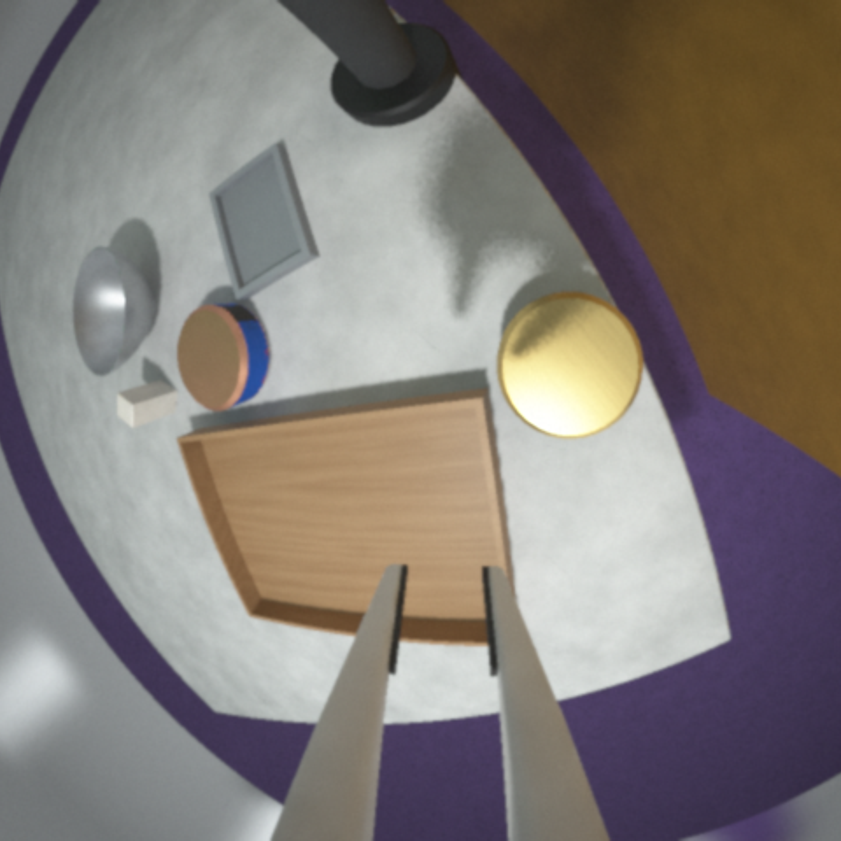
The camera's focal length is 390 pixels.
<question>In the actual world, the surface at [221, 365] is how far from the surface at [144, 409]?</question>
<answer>11.6 cm</answer>
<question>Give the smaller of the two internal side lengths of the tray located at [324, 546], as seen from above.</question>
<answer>19.5 cm</answer>
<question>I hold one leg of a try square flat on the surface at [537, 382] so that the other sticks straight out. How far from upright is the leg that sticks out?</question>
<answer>0 deg</answer>
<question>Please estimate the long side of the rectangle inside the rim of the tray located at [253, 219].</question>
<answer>9.1 cm</answer>
